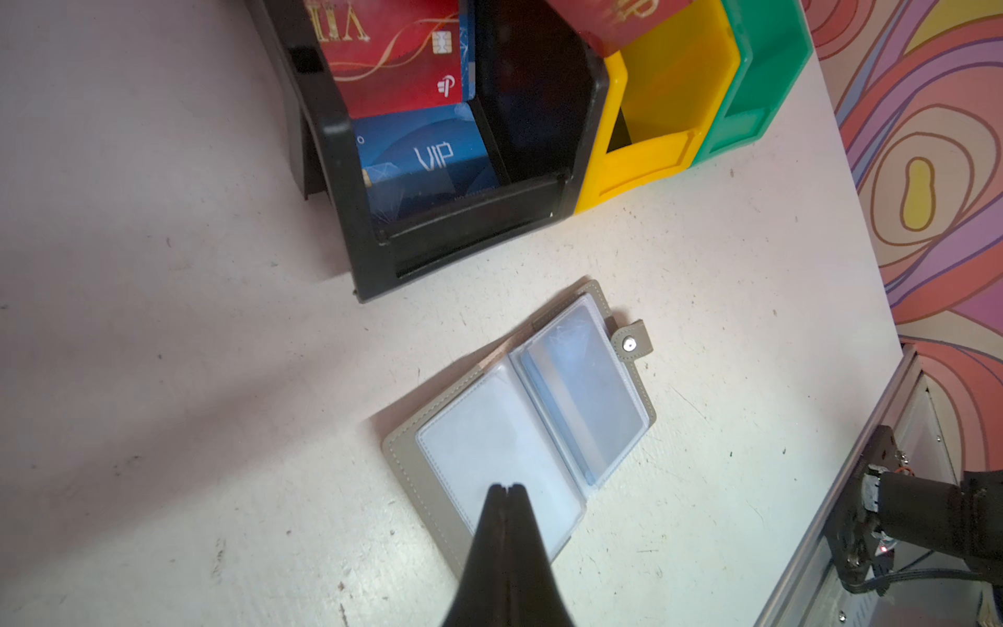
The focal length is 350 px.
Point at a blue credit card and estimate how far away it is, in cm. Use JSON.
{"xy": [423, 153], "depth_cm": 18.1}
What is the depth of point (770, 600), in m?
0.291
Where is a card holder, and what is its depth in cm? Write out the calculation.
Pixel: (545, 416)
Edge pixels: (429, 530), (650, 349)
Size in the image = sqrt((650 - 429)^2 + (530 - 349)^2) = 286 px
Actual size: about 16.4 cm
Depth = focal length * actual size / size in the image = 350 * 16.4 / 286 = 20.1 cm
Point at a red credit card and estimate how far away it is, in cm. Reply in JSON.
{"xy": [388, 42], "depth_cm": 15.9}
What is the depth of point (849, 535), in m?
0.348
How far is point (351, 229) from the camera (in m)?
0.116
